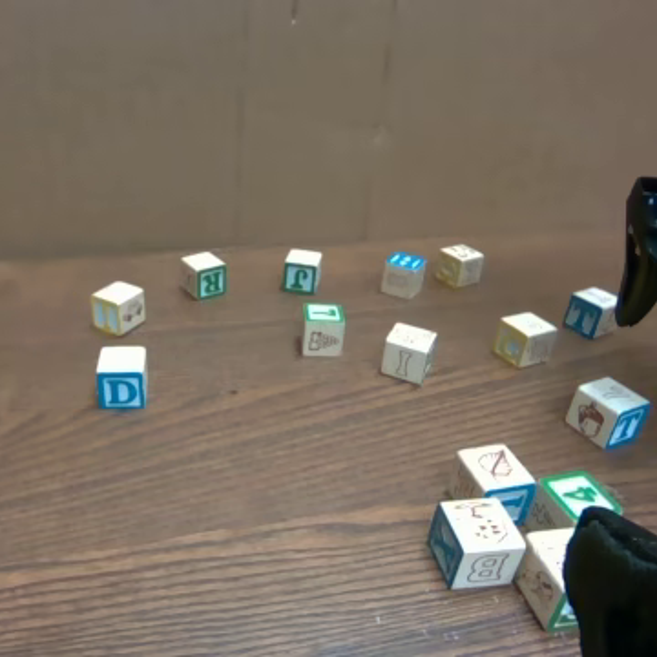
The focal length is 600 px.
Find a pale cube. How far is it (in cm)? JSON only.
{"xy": [407, 354], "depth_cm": 41.9}
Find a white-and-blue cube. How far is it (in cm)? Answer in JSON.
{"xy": [121, 371], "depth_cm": 37.6}
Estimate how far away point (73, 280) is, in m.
0.554
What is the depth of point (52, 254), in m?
0.602
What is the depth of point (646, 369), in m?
0.454
